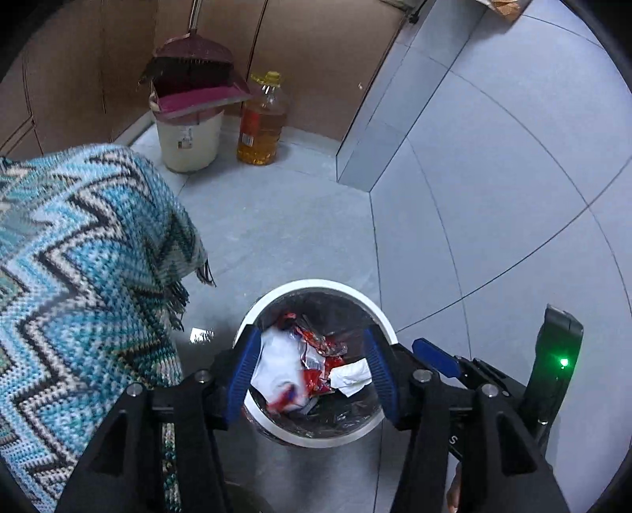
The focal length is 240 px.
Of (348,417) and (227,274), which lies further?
(227,274)

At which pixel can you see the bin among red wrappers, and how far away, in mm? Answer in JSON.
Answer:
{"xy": [320, 355], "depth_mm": 410}

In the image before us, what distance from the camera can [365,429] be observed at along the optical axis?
268mm

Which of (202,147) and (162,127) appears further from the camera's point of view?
(202,147)

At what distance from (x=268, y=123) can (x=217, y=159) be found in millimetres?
242

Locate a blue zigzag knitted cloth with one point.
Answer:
[79,276]

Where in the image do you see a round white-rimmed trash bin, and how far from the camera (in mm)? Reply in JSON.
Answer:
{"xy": [348, 290], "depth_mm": 375}

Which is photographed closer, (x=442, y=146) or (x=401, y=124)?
(x=442, y=146)

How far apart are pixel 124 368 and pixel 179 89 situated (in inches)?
28.88

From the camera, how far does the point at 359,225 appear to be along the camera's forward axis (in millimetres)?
839

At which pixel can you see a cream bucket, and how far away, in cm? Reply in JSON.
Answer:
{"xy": [189, 138], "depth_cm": 59.9}

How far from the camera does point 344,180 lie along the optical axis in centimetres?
91.8

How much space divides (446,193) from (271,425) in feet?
1.860

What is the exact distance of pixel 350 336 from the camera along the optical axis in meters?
0.421

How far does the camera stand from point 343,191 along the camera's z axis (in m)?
0.904

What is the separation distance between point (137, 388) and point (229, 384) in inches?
1.40

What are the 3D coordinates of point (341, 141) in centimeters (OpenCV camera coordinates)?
(12.3, -53.8, 94.3)

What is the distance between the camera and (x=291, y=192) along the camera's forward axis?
0.817 m

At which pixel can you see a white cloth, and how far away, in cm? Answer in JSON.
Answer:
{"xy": [276, 367], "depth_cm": 35.8}

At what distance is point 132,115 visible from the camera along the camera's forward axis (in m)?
0.635

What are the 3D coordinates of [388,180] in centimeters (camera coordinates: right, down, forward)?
(26.9, -30.4, 80.2)

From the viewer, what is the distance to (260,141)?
75.4 cm
